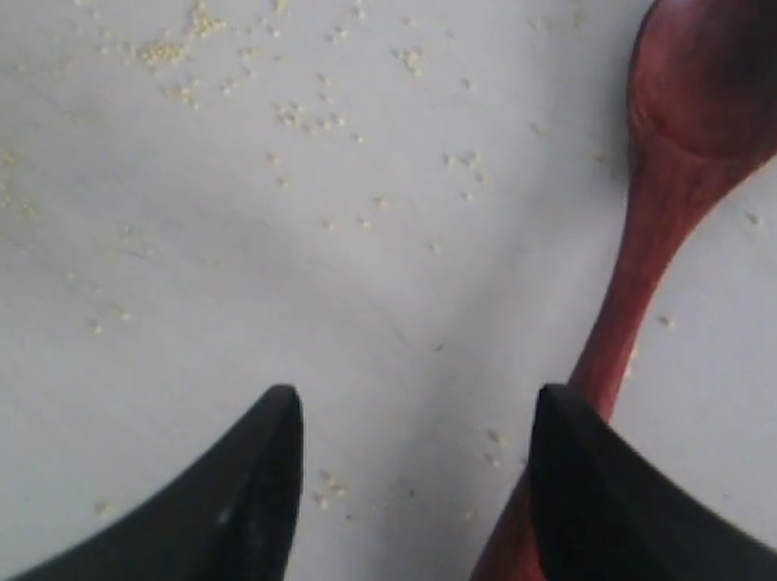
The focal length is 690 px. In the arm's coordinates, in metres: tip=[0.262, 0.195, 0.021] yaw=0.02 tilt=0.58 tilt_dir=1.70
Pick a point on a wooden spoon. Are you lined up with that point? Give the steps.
Wooden spoon: at (736, 51)
Where the gripper would land: (426, 428)
Error right in the image ≈ 0.067 m
Error up in the image ≈ 0.081 m
Image right, in the arm's axes = (cos(yaw), sin(yaw)) = (cos(0.02), sin(0.02)) = (1.000, 0.020)
Image up, in the arm's axes = (-sin(yaw), cos(yaw)) = (-0.020, 1.000)
Move = error right × image right + error up × image up = 0.067 × (1.000, 0.020) + 0.081 × (-0.020, 1.000) = (0.065, 0.082) m
Goal = tip + move = (0.262, 0.195) + (0.065, 0.082) = (0.327, 0.277) m
Distance to move = √(0.065² + 0.082²) = 0.105 m
Lined up (within 0.02 m)? 0.105 ≥ 0.02, so no
